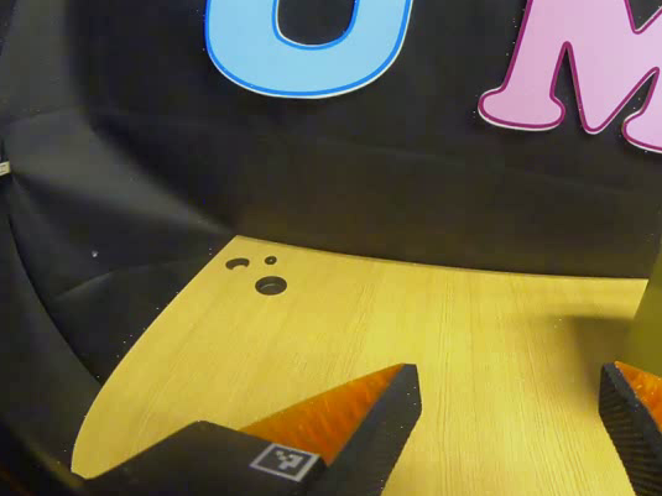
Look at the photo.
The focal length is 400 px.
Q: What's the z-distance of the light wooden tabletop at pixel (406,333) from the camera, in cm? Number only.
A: 53
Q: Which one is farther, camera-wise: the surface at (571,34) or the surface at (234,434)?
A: surface at (571,34)
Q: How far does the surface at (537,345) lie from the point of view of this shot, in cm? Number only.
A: 47
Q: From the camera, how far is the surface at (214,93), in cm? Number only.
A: 51
